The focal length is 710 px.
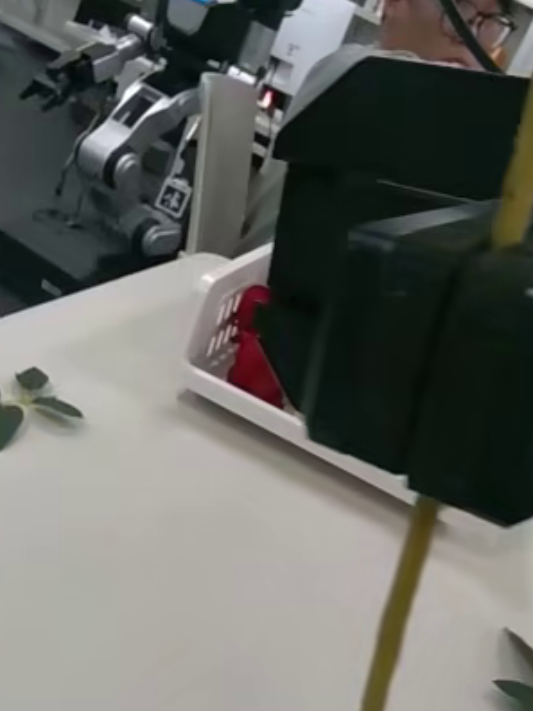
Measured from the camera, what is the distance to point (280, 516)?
60.5 cm

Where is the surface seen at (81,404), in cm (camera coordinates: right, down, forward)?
(-16.5, 4.5, 64.2)

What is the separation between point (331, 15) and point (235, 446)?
276.4cm

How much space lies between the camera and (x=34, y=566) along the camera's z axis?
457mm

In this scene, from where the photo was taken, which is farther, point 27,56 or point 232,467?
point 27,56

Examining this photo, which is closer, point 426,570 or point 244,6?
point 426,570

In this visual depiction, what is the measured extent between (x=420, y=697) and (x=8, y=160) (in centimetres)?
365.6

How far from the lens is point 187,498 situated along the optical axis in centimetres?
58.0

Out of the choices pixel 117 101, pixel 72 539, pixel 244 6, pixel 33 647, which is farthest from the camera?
pixel 117 101

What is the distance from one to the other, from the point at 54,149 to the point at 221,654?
13.381 ft

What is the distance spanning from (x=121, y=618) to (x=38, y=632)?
5.2 cm

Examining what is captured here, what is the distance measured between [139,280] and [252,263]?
0.205 meters

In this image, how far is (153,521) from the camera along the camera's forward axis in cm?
53.6

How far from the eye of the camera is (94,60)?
90.33 inches

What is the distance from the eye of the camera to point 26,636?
40.7cm

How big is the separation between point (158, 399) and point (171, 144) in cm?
189.0

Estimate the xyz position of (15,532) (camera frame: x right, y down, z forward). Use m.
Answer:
(-0.168, 0.120, 0.477)

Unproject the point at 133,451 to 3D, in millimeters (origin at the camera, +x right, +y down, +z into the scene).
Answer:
(-113, 83, 608)

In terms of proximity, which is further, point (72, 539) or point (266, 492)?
point (266, 492)

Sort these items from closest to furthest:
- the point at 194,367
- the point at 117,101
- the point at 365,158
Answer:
the point at 365,158 < the point at 194,367 < the point at 117,101

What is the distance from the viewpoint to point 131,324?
32.44 inches

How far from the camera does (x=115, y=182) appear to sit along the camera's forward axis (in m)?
2.238

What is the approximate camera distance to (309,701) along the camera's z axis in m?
0.437
